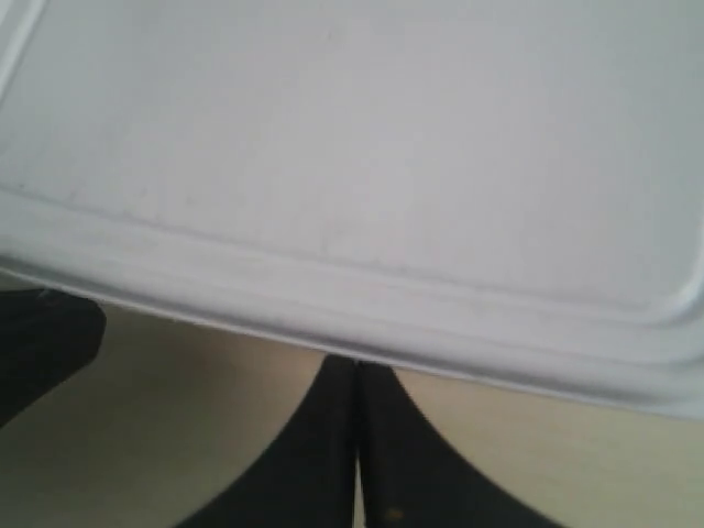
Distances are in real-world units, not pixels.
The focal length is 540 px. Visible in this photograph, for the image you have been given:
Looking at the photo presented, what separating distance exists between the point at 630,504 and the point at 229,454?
0.12 m

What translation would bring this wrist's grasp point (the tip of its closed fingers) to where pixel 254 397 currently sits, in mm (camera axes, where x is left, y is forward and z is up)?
(33, 57, -17)

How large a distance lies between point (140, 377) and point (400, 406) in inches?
4.94

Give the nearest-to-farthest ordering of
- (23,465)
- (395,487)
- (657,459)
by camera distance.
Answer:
(395,487) < (657,459) < (23,465)

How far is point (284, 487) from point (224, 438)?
0.11 meters

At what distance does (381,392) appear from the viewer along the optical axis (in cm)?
9.7

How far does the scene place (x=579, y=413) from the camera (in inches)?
6.16

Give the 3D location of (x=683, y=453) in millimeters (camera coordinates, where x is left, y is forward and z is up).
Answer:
(-90, 148, -57)

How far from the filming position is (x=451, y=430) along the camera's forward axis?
162 mm

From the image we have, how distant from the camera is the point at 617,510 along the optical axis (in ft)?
0.48

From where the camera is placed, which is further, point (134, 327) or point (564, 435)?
point (134, 327)

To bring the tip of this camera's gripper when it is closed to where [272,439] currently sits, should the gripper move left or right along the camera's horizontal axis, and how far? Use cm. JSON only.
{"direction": "left", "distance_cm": 2.6}

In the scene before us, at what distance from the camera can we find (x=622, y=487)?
148 mm

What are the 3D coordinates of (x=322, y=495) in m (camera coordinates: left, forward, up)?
(0.003, 0.067, -0.031)

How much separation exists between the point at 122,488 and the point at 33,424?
0.138ft

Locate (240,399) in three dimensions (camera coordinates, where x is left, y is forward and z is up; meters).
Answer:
(0.036, 0.178, -0.051)

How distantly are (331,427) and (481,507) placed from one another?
2.9 cm

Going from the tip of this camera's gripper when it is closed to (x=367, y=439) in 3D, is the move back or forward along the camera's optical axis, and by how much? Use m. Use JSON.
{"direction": "back", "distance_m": 0.033}

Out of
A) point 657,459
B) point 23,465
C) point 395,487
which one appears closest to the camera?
point 395,487

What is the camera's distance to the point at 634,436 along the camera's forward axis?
0.498 feet

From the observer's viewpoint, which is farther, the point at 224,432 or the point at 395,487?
the point at 224,432

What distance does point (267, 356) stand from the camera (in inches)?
7.10

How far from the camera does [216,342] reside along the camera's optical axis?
0.19 metres

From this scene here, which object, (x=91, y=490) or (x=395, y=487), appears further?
(x=91, y=490)

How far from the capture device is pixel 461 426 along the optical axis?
0.526 ft

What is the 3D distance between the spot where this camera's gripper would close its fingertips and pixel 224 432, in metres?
0.07

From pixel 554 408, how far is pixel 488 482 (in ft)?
0.32
